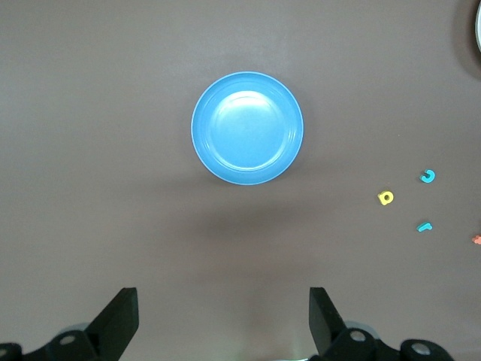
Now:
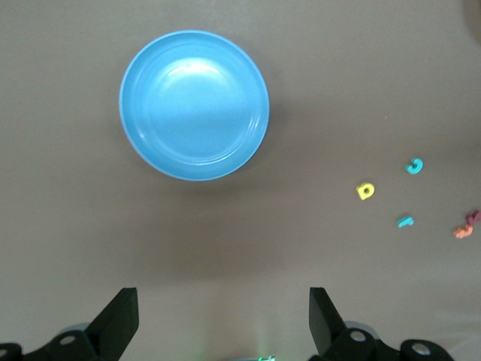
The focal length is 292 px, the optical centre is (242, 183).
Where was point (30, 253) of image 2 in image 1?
[108, 246]
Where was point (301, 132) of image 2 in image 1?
[328, 147]
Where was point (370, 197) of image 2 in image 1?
[390, 203]
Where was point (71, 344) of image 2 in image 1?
on the gripper
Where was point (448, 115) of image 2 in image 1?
[452, 133]
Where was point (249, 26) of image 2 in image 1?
[288, 68]
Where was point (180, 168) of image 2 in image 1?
[232, 175]
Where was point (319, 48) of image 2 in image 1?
[341, 82]
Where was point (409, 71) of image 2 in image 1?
[415, 98]
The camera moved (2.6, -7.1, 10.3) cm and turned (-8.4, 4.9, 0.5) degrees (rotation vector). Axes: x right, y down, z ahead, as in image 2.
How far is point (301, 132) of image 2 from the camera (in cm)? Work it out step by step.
In image 1: (328, 147)
Lens distortion: small
With the camera's turn undone = (328, 147) rotated by (8.4, -4.9, -0.5) degrees = (303, 103)
Parallax in y = 103 - 132 = -29 px
Pixels from centre = 103 - 183 = -80 px
Depth = (focal length × move down - pixels from centre × move ahead) / parallax = (292 × (-7.1) - (-80) × 10.3) / (-29) = (-2073.2 - (-824)) / (-29) = -1249.2 / (-29) = 43.1 cm
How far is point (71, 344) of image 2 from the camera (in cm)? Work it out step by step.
In image 1: it moves with the camera, so can't triangulate
Estimated depth ≈ 10.0 cm
